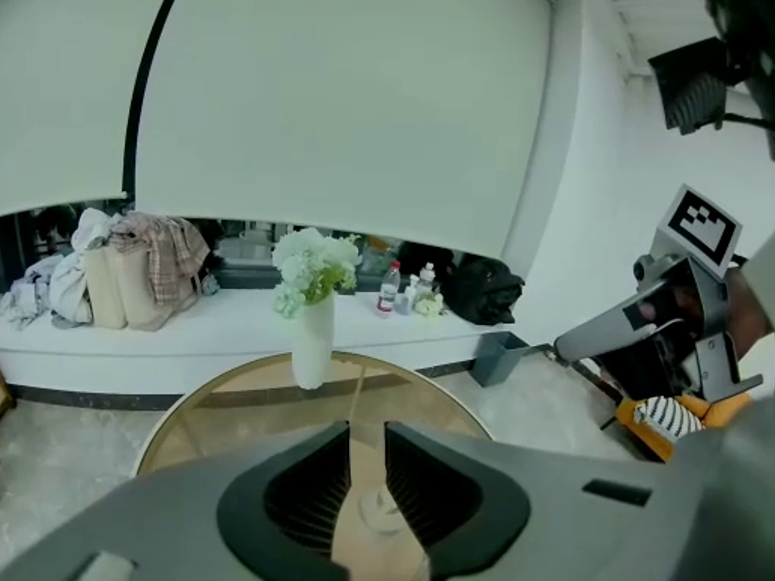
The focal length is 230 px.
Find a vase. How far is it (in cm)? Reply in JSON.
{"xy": [309, 343], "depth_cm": 37.0}
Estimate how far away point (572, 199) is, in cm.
91.9
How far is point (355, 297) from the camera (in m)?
1.006
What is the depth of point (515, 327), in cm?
125.6
